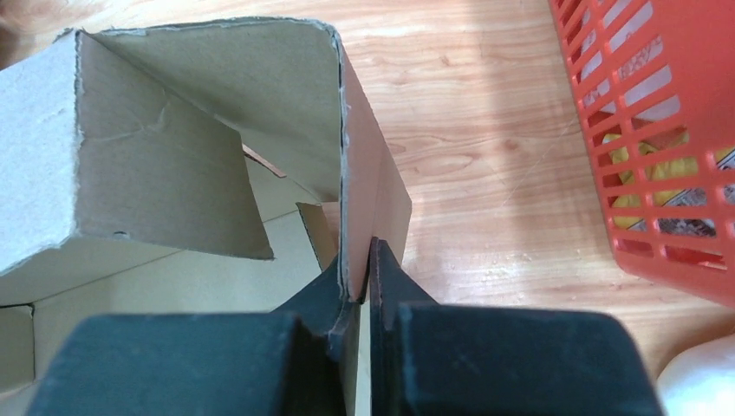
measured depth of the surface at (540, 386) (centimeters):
3.0
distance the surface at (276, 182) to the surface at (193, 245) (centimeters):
11.1
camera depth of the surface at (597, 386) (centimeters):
3.0
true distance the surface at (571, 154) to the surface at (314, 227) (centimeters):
19.9
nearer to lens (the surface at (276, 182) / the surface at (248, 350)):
surface at (248, 350)
